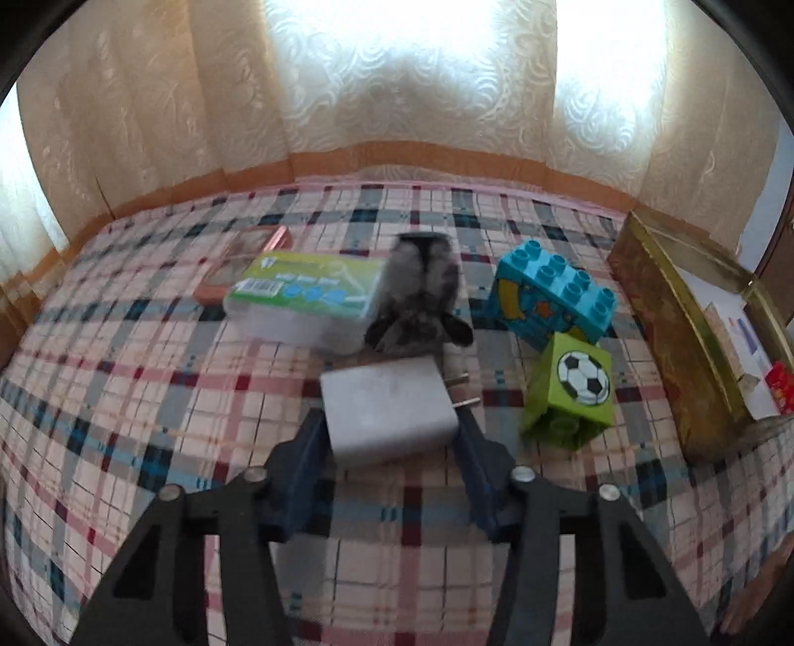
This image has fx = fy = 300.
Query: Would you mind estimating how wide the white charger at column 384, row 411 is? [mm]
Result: The width across the white charger at column 384, row 411 works out to 45 mm.
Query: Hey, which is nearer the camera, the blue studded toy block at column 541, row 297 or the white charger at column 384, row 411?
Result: Between the white charger at column 384, row 411 and the blue studded toy block at column 541, row 297, the nearer to the camera turns out to be the white charger.
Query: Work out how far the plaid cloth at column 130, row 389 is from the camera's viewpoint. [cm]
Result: The plaid cloth at column 130, row 389 sits 13.4 cm from the camera.
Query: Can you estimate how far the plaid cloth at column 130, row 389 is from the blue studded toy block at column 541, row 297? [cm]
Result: Going straight from the blue studded toy block at column 541, row 297 to the plaid cloth at column 130, row 389 covers 23.7 cm.
